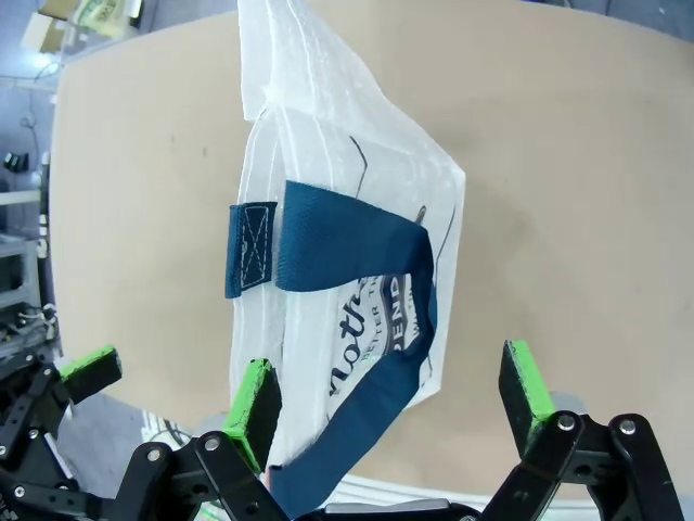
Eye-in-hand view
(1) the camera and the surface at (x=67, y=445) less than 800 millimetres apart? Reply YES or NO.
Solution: NO
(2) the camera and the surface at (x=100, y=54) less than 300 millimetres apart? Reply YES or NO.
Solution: NO
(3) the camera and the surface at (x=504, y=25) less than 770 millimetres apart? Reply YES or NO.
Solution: YES
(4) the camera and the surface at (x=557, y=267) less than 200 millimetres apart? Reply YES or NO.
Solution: NO
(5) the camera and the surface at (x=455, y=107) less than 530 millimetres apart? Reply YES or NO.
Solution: YES
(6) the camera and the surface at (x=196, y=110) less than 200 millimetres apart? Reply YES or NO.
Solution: NO
